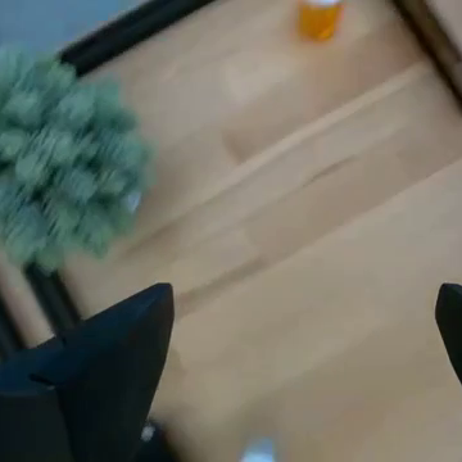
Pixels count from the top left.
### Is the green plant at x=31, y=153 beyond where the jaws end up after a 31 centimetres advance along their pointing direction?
No.

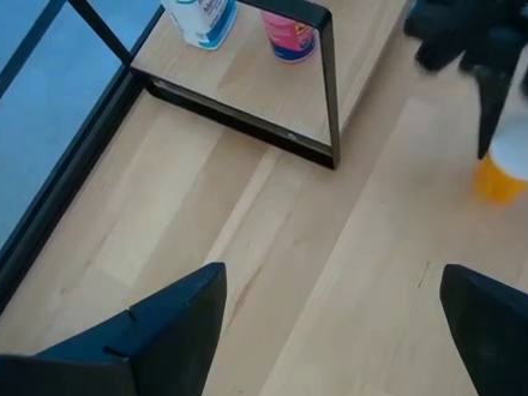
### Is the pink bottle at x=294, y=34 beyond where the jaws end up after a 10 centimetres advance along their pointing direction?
Yes.

